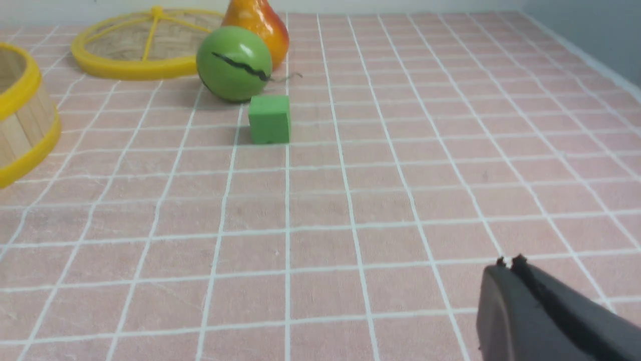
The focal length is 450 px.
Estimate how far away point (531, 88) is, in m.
0.507
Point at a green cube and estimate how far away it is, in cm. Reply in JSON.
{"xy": [270, 123], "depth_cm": 40.6}
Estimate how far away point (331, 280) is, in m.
0.291
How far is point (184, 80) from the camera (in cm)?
52.7
